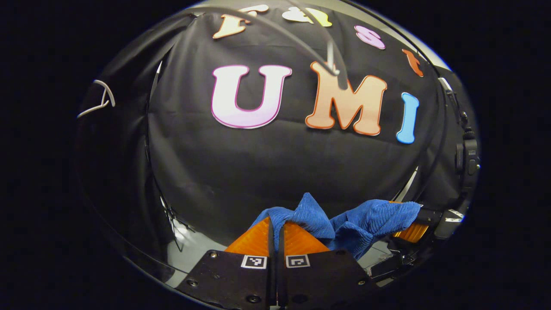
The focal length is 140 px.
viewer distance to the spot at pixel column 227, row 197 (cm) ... 58.2
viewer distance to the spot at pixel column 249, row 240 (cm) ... 8.9
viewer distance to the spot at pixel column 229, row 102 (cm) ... 49.5
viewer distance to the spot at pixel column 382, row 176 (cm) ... 53.1
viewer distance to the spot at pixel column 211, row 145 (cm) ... 52.9
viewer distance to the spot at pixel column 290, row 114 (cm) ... 49.8
